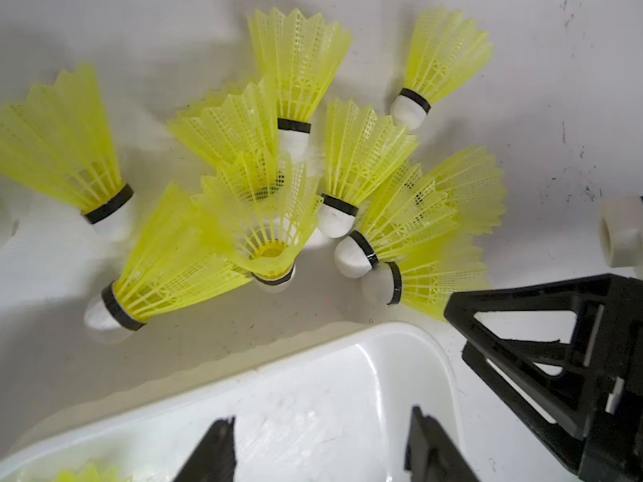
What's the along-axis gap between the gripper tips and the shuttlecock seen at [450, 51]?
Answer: 23.2 cm.
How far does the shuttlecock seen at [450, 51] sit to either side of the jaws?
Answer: 8.5 cm to the right.
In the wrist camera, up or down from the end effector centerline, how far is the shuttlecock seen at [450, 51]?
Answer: 5.2 cm up.
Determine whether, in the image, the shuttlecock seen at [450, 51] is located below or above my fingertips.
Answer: Above.
